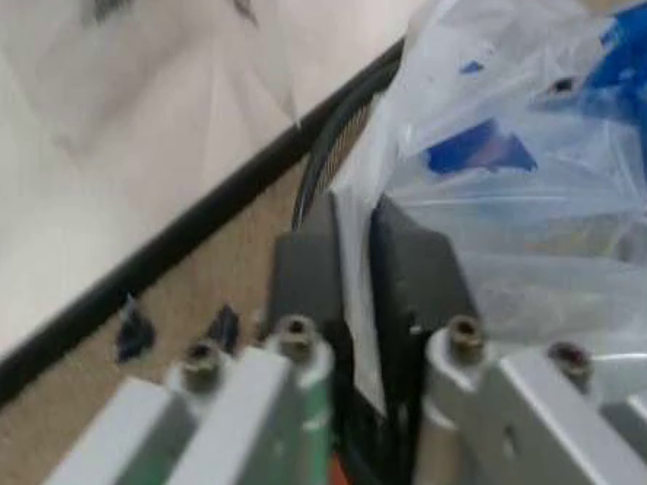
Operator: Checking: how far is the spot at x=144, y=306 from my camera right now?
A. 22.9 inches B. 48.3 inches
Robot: A
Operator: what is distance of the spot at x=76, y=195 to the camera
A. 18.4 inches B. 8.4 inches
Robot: A
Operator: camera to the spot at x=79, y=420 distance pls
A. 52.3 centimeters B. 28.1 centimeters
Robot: A
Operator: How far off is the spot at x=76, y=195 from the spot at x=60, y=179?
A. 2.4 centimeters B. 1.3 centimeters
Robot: A
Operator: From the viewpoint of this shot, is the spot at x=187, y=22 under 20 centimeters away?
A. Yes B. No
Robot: B
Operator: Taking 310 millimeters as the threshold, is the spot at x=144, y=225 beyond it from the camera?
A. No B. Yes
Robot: B
